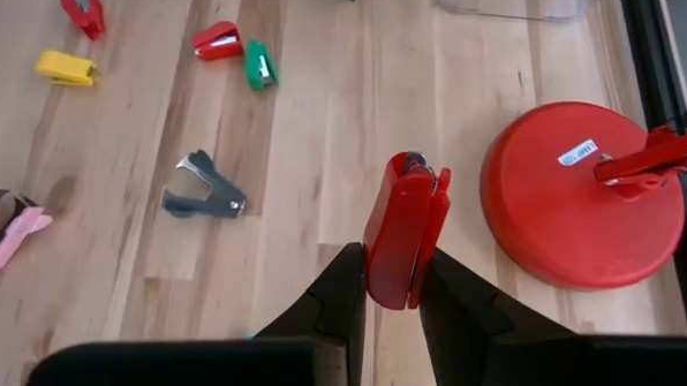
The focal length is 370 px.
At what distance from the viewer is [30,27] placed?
33.5 cm

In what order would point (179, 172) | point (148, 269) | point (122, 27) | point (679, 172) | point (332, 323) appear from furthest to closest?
point (122, 27) → point (179, 172) → point (148, 269) → point (679, 172) → point (332, 323)

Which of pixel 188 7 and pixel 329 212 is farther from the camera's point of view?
pixel 188 7

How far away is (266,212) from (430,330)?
215 millimetres

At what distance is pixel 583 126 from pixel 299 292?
0.251 m

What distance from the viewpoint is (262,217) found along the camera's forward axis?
0.939 feet

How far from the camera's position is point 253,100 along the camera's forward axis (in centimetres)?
31.5

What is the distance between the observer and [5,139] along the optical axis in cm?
30.3

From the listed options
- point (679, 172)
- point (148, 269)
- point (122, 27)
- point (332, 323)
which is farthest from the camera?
point (122, 27)

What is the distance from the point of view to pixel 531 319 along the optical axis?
2.45 inches

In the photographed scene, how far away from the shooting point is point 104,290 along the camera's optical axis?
10.63 inches

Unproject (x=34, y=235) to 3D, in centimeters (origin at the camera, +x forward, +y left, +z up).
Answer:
(28.1, 22.8, -3.1)

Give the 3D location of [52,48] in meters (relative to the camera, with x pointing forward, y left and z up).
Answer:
(0.329, 0.251, 0.124)

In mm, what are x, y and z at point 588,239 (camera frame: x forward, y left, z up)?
(254, -173, -32)

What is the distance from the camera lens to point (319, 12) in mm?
343

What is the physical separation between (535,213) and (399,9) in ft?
0.725

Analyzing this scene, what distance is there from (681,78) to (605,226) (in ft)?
0.547

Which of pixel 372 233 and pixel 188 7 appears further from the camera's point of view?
pixel 188 7

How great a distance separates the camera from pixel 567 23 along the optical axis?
33.9cm

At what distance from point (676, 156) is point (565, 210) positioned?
0.252 feet

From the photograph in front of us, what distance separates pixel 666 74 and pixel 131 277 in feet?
1.513

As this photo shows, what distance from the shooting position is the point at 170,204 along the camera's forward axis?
26.3cm

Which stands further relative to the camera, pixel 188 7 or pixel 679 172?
pixel 188 7
